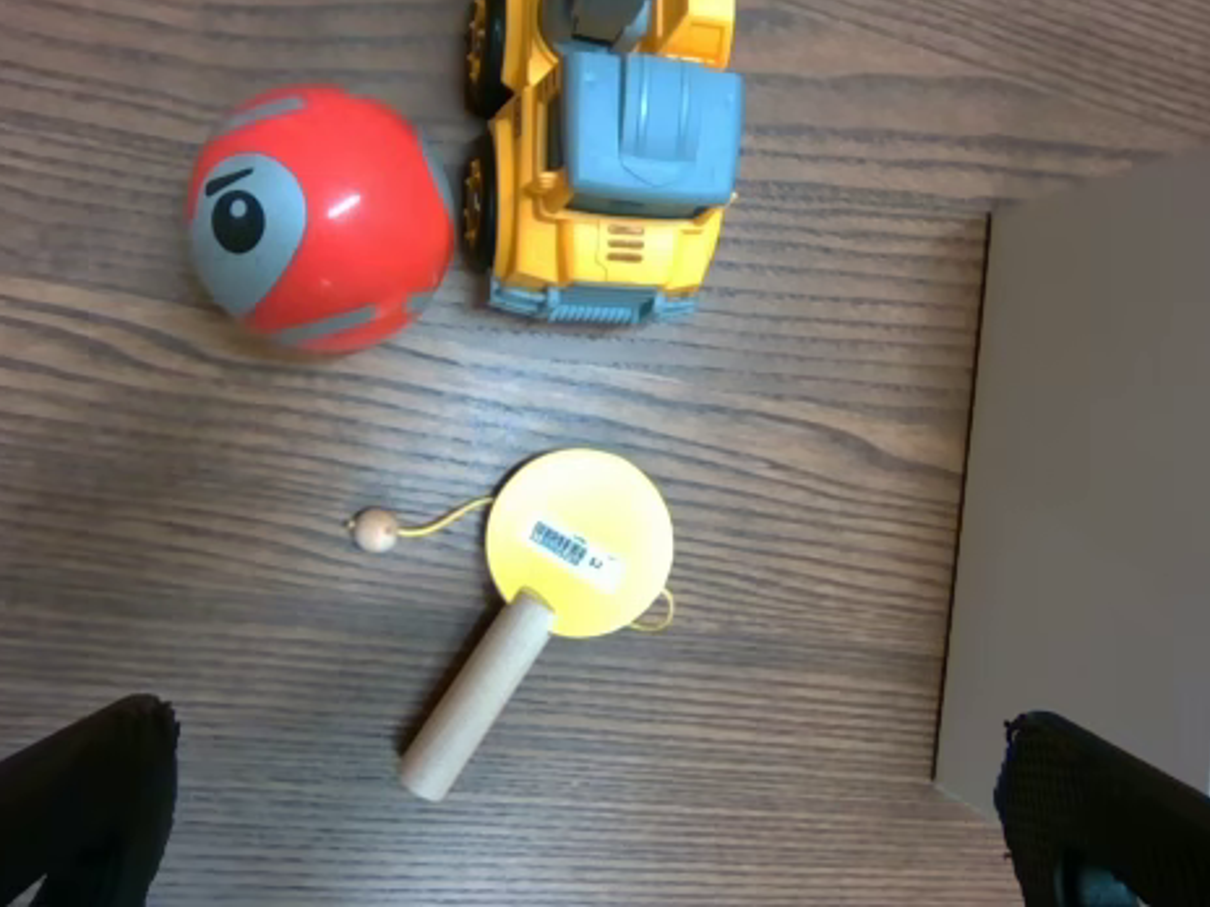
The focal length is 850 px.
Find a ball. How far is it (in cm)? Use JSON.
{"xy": [319, 212], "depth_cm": 16.8}
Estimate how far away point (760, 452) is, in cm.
25.8
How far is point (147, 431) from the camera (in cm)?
21.2
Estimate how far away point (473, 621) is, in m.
0.234
